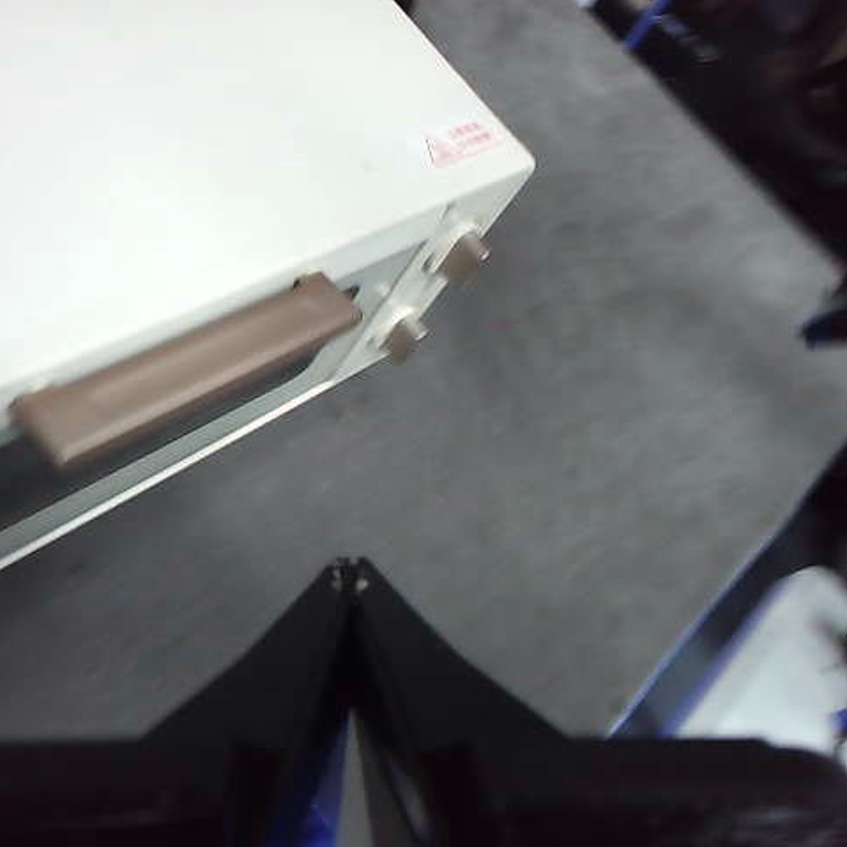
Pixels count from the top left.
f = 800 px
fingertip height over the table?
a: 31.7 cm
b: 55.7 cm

a: 31.7 cm

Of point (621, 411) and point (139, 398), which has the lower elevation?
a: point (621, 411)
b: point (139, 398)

a: point (621, 411)

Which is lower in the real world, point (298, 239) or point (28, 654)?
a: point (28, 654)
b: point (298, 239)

a: point (28, 654)

